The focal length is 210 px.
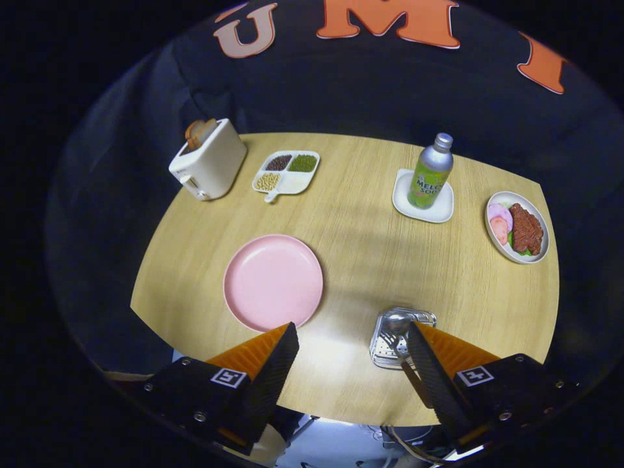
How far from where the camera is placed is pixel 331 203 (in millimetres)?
450

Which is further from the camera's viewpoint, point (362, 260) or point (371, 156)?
point (371, 156)

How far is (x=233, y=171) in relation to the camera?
53.1 centimetres

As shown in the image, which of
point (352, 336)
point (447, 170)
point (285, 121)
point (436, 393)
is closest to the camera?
point (436, 393)

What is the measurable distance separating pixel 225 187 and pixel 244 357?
50.3cm

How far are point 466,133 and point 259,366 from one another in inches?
27.85

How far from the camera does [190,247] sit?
47.3cm

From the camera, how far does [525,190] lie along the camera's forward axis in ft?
1.12

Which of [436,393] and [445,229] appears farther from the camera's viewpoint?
[445,229]

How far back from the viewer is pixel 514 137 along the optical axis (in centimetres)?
32.9

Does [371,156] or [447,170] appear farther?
[371,156]

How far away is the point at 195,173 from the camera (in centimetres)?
42.3

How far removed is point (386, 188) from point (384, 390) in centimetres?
46.2

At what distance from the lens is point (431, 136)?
1.647 feet

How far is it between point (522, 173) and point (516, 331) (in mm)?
580

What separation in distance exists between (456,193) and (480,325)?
331mm

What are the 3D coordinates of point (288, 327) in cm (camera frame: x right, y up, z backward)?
(-1.9, -7.6, -13.9)

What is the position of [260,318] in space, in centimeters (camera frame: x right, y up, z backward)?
(-10.0, -17.1, -35.3)

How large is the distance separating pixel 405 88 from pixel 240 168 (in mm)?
529

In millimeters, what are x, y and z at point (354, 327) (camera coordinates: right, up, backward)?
(65, -177, -316)

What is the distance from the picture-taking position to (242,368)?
83 millimetres

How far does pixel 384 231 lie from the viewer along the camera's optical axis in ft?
1.28

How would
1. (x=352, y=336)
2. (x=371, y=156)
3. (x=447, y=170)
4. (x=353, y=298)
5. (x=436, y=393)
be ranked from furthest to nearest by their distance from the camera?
(x=371, y=156) > (x=353, y=298) > (x=352, y=336) > (x=447, y=170) > (x=436, y=393)
